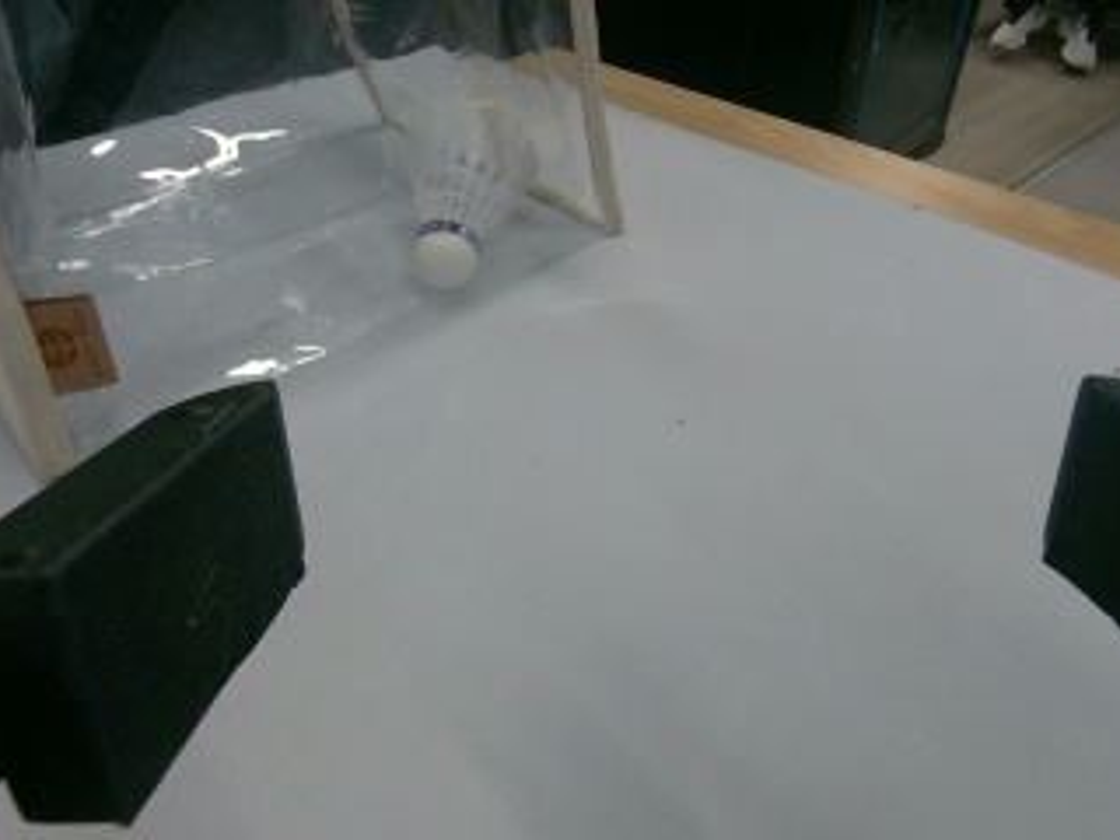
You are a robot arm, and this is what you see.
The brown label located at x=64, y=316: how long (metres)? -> About 0.028 m, I think.
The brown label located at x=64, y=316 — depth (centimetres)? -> The brown label located at x=64, y=316 sits about 22.6 cm away.
